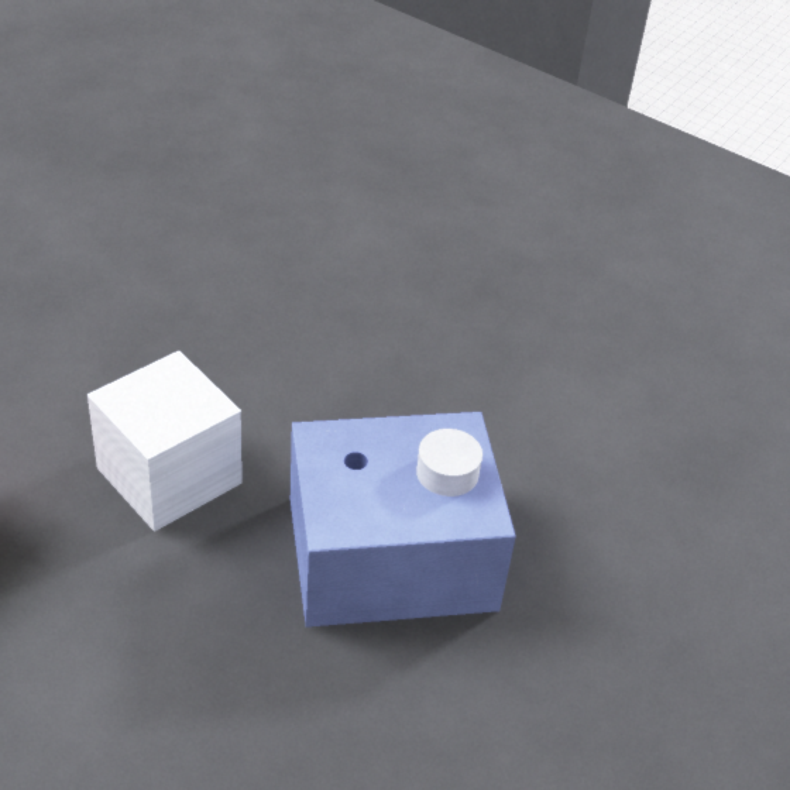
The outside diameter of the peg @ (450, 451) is 0.9 inches.
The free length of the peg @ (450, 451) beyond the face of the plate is 0.5 inches.
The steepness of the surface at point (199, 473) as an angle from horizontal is 90 degrees.
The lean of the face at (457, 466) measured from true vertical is 89 degrees.
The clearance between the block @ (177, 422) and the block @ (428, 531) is 0.9 inches.
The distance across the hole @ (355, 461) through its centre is 0.4 inches.
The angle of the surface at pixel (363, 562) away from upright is 0 degrees.
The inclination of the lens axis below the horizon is 44 degrees.
